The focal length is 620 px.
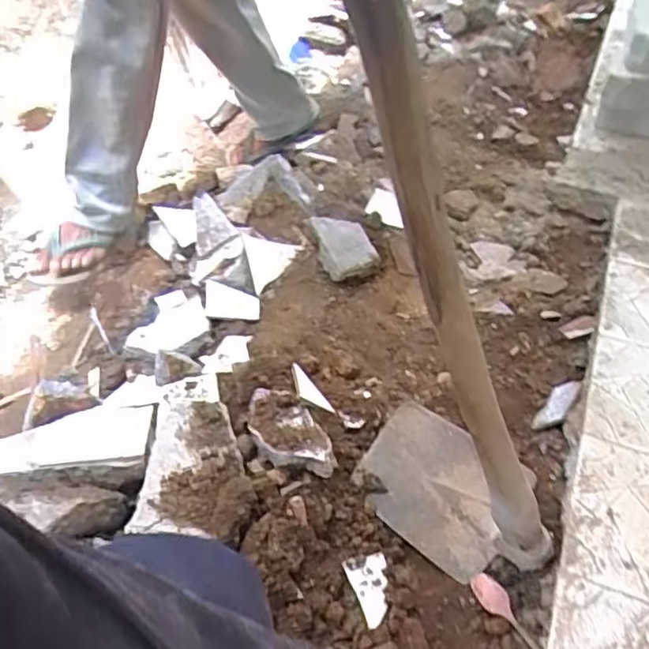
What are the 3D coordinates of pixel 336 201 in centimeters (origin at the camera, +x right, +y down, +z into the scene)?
(2.4, -24.2, 122.2)

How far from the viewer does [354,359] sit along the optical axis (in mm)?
1010

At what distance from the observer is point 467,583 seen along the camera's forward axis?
0.769 m

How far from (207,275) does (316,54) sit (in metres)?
1.179

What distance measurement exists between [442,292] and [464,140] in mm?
1173

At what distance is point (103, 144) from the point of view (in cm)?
104.0

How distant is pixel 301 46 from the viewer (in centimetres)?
196.9

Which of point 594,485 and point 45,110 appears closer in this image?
point 594,485

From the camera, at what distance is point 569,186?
123.4 centimetres

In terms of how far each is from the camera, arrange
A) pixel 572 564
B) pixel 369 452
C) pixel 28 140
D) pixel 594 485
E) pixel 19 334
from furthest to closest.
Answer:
1. pixel 28 140
2. pixel 19 334
3. pixel 369 452
4. pixel 594 485
5. pixel 572 564

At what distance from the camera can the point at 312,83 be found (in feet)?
6.196

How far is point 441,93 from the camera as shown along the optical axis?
1.625m

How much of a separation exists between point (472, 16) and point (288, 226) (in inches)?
46.04

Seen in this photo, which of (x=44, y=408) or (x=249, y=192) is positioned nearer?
(x=44, y=408)

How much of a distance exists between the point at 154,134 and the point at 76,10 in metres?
0.427

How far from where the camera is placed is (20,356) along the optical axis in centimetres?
106.5

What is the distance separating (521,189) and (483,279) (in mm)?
307

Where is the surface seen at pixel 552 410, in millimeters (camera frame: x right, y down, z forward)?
(334, 126, 907)

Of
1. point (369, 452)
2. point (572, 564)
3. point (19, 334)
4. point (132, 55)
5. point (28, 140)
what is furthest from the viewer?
point (28, 140)

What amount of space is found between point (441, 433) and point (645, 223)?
592 mm

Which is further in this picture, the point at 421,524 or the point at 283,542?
the point at 421,524

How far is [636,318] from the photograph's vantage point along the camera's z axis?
0.959 meters

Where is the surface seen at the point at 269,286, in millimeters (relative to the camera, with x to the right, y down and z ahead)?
(-98, -68, 1105)
